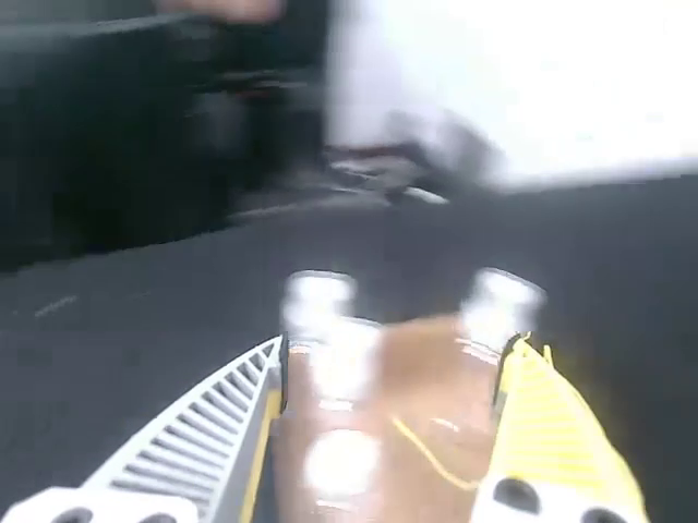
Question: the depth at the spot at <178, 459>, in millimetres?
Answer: Seen from the camera, the spot at <178, 459> lies at a depth of 86 mm.

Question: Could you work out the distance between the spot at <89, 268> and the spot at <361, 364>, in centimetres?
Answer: The estimated distance from the spot at <361, 364> to the spot at <89, 268> is 29.5 cm.

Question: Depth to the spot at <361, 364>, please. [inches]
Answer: The z-distance from the camera to the spot at <361, 364> is 15.6 in.

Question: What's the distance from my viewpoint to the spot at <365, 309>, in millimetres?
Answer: The spot at <365, 309> appears at a camera distance of 445 mm.

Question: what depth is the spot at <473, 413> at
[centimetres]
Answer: The camera is separated from the spot at <473, 413> by 36.5 cm.

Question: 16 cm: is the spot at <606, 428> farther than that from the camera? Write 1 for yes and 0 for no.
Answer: 1

